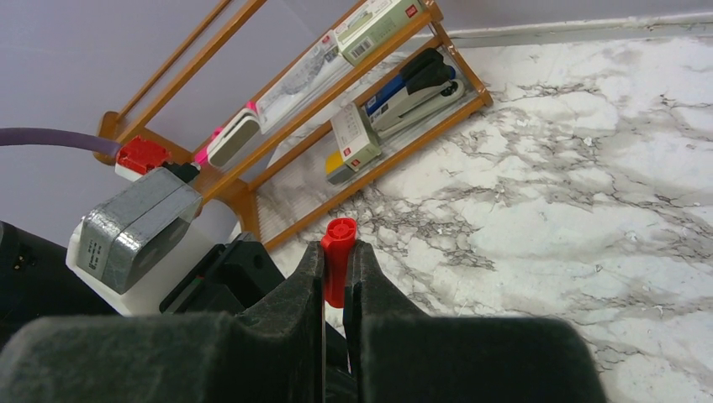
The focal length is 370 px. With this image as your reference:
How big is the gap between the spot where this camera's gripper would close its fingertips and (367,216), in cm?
42.8

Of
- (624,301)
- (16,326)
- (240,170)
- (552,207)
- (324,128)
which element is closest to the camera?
(16,326)

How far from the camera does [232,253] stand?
0.196 m

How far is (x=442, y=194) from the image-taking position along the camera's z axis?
20.13 inches

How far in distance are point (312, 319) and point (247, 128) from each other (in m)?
0.532

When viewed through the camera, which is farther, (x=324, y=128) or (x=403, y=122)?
(x=324, y=128)

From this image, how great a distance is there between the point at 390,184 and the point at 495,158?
163 millimetres

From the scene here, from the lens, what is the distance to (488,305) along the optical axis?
417mm

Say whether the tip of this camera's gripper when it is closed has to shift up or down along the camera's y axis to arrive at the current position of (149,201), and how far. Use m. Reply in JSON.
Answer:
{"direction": "up", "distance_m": 0.019}

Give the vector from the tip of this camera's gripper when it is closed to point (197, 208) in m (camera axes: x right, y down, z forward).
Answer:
(-0.064, -0.016, 0.009)

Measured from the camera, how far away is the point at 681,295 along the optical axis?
0.322 metres

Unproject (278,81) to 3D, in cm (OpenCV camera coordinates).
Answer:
(-13.1, -20.1, 59.3)

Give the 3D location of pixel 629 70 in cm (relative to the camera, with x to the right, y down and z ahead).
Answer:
(32.1, -15.8, 42.8)

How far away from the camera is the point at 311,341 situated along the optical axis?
0.067 m

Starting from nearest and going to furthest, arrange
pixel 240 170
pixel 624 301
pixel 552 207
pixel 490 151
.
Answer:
pixel 624 301
pixel 552 207
pixel 490 151
pixel 240 170

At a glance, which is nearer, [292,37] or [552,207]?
[552,207]

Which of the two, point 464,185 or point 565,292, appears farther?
point 464,185

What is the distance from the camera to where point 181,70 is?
1.689 ft

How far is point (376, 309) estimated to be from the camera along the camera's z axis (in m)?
0.080

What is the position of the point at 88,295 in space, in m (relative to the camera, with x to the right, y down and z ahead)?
(-0.144, 0.049, 0.192)

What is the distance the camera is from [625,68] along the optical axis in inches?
16.94

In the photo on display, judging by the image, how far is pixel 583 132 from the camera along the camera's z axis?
1.411ft

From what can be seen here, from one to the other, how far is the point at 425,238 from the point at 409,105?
20.5 centimetres

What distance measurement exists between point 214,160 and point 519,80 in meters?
0.473

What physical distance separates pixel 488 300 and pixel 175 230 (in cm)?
36.2

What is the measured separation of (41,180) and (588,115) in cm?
80.5

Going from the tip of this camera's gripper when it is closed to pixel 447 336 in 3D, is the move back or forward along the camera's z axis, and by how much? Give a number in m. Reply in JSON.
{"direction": "back", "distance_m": 0.116}
